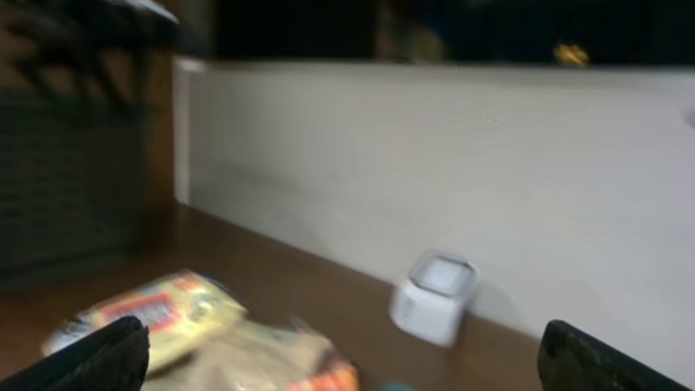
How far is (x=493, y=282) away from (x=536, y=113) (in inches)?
10.51

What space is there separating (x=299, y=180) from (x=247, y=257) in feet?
0.64

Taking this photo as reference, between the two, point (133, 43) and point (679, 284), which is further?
point (679, 284)

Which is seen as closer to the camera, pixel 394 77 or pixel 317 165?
pixel 394 77

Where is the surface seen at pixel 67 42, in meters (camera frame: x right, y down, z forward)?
(-0.228, -0.125, 0.327)

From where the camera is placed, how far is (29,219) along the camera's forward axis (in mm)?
578

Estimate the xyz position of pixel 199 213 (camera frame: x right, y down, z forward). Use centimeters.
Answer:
(-38.6, 4.6, 106.4)

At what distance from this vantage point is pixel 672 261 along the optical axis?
0.51m

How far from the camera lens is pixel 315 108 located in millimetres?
834

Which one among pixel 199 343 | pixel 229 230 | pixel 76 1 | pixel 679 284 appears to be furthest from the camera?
pixel 229 230

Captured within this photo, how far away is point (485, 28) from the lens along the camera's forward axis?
2.231 feet

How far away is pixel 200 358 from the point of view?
17.72 inches

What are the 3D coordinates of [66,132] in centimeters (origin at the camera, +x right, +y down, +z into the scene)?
(-40.6, -9.1, 58.2)

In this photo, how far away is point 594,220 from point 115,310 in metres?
0.61

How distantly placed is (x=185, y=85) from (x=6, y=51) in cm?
39.8

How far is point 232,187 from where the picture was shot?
1025 millimetres

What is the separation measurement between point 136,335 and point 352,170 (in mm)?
711

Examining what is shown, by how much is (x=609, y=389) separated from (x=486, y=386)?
0.48 metres

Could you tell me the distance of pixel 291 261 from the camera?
816mm

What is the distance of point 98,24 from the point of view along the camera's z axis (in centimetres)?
33.8

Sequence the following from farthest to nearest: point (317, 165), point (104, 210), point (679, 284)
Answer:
point (317, 165), point (104, 210), point (679, 284)

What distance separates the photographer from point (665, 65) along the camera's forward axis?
545 millimetres

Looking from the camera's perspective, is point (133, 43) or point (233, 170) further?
point (233, 170)
